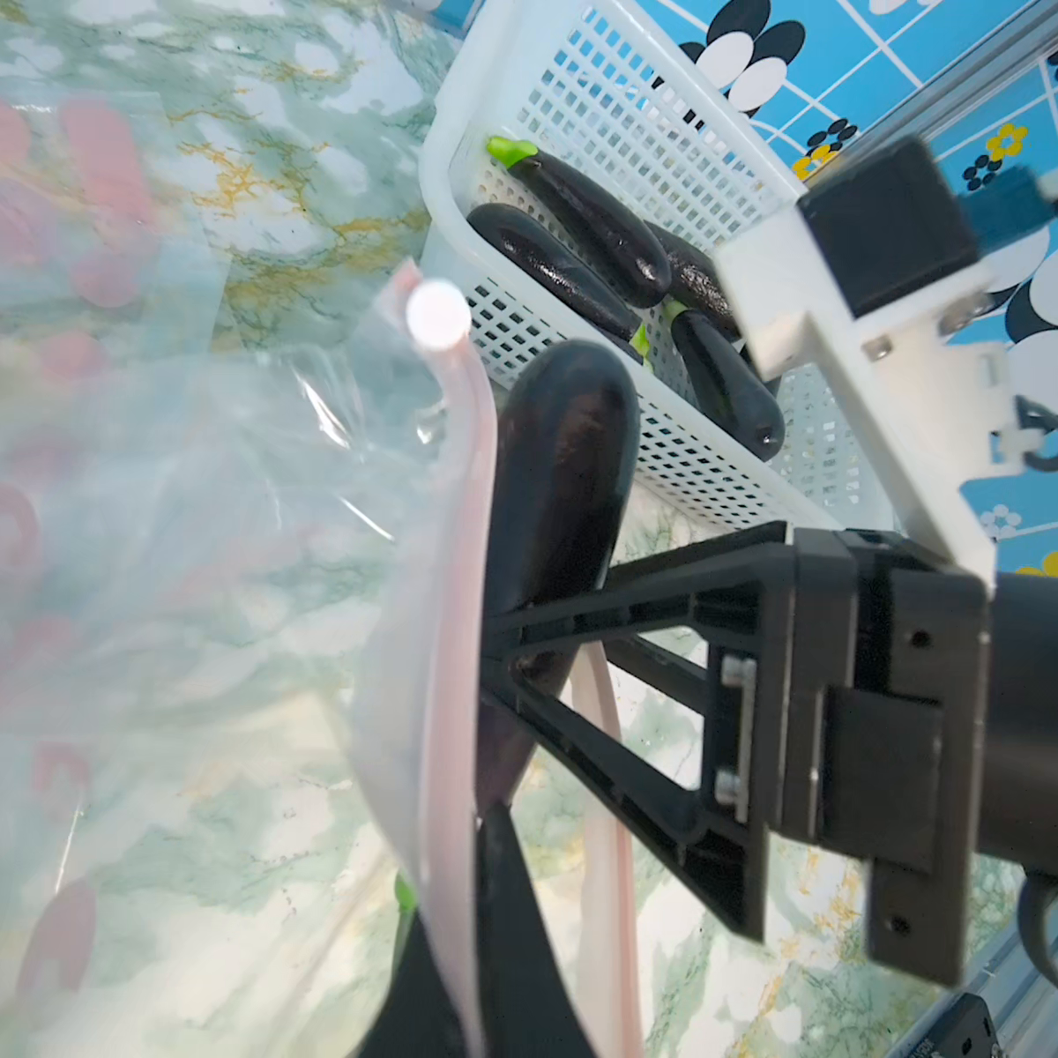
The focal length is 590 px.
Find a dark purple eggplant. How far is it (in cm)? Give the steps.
Location: (605, 226)
Endpoints: (524, 141), (665, 295)
Size in pixels = √((665 − 524)² + (295 − 141)²) = 209 px
Real size ≈ 14.4 cm
Depth = focal length × real size / size in pixels = 590 × 14.4 / 209 = 40.7 cm
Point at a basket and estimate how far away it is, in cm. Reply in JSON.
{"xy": [569, 75], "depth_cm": 43.0}
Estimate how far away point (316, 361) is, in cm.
31.7
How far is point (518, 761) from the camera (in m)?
0.163
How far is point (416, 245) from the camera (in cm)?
37.5
